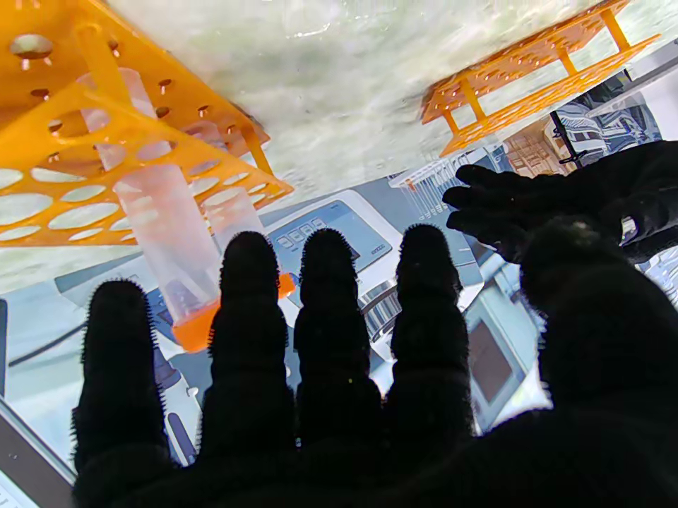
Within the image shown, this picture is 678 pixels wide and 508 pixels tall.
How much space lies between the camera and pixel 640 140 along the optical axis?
2406mm

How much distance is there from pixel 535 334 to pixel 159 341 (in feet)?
3.607

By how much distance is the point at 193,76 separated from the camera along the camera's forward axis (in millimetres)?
195

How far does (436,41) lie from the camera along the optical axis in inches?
11.49

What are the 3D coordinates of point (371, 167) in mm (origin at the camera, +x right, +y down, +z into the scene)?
(52, -138, 619)

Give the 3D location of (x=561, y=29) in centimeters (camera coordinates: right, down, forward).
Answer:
(21.2, -21.5, 37.3)

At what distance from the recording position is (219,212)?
0.226m

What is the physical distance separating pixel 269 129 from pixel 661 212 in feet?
0.853

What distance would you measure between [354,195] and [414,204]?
0.222m

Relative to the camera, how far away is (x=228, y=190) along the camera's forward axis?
22.6cm

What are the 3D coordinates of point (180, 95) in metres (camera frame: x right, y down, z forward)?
(-0.084, -0.084, 0.202)

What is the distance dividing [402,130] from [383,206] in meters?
0.510

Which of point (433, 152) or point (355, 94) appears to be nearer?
point (355, 94)

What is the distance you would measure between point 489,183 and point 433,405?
0.811 ft

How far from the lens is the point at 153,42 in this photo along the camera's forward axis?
6.51 inches

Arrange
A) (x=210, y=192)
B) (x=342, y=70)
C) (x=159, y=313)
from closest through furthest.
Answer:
(x=210, y=192) → (x=342, y=70) → (x=159, y=313)

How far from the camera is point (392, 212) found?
1011 mm

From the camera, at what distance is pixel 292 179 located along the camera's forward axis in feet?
1.525

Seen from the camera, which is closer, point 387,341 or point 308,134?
point 308,134

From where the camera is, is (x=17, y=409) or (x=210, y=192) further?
(x=17, y=409)

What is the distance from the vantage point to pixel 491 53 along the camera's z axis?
36.8cm

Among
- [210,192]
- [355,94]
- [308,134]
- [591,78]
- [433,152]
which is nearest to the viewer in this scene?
[210,192]

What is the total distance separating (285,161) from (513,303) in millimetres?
1043
